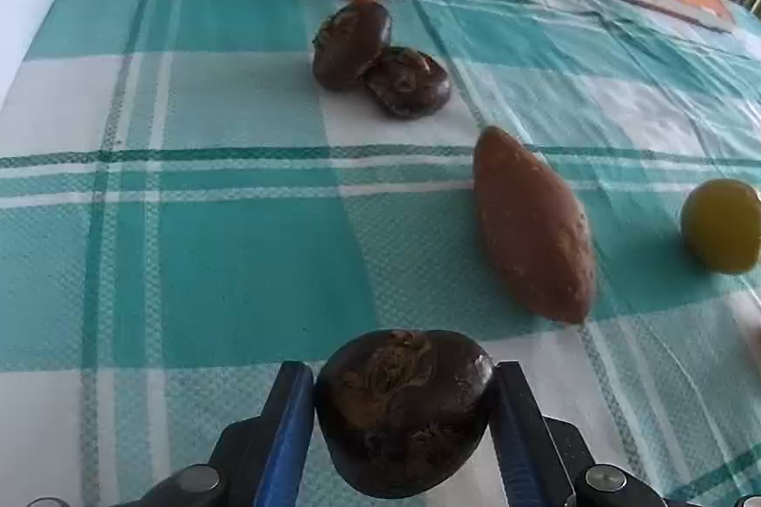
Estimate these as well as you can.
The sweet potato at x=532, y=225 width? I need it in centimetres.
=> 4.0 cm
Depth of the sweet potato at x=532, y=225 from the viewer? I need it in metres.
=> 0.186 m
